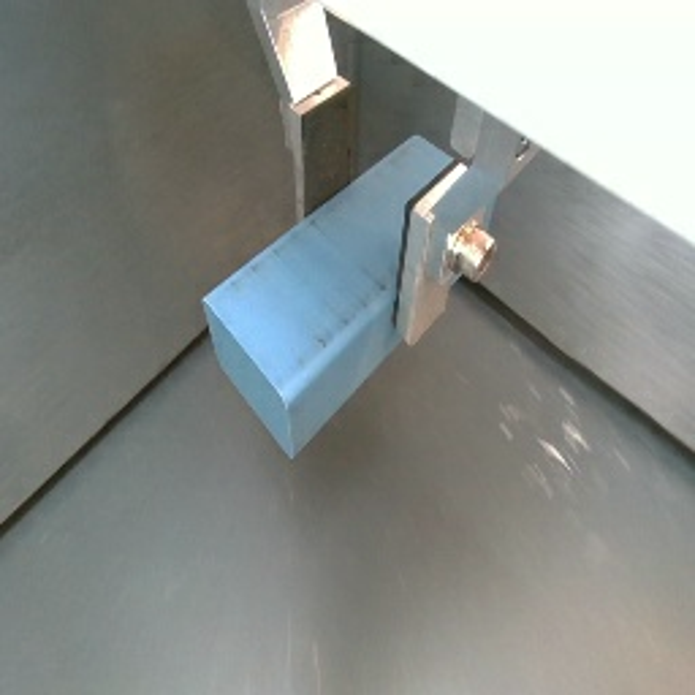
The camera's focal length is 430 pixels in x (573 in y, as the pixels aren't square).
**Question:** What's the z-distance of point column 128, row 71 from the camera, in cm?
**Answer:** 20.7 centimetres

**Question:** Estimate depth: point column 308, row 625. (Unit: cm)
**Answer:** 18.1 centimetres

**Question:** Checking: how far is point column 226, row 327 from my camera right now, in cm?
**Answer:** 13.1 centimetres

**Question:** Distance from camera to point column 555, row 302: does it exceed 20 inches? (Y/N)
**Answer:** N

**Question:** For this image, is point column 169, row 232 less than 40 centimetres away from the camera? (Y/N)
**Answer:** Y

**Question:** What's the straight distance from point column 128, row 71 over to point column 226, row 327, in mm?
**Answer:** 142 millimetres

